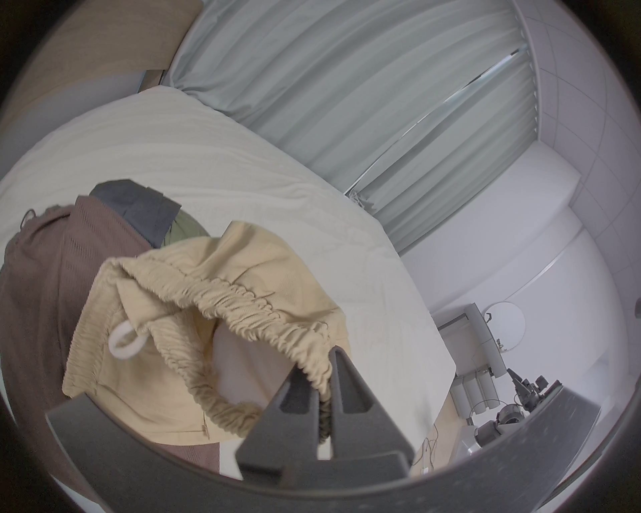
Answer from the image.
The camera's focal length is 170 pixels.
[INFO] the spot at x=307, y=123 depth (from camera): 0.877m
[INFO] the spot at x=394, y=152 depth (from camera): 1.114m
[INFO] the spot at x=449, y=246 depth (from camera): 1.854m
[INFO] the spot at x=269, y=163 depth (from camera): 0.685m
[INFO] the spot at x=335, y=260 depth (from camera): 0.559m
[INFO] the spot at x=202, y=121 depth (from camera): 0.497m
